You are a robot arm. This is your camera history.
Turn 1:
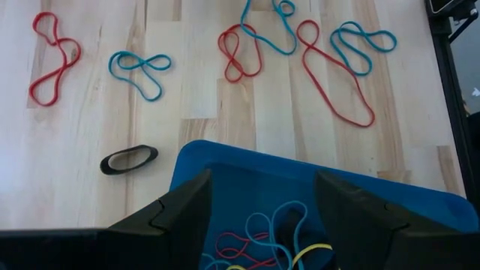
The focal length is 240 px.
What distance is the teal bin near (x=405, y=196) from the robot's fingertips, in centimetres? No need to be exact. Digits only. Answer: 20
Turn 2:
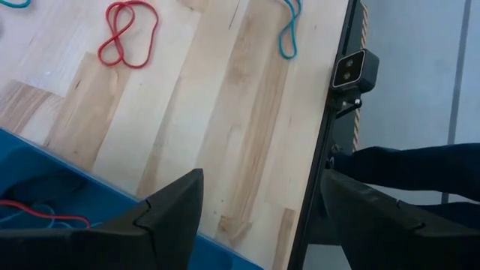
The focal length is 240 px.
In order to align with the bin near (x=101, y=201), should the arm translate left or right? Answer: left
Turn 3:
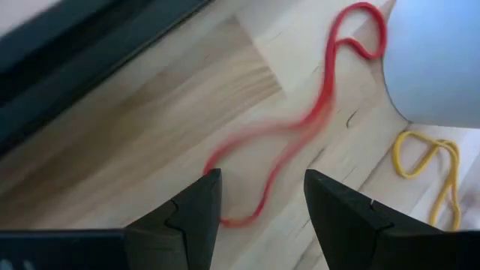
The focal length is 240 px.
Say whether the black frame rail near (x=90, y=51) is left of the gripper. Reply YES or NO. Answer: YES
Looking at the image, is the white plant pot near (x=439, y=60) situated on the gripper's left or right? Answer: right
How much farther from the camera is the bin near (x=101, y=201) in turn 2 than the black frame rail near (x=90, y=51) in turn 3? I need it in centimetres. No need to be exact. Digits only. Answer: 15
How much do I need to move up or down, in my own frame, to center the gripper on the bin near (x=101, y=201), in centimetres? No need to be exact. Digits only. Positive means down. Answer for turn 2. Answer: 8
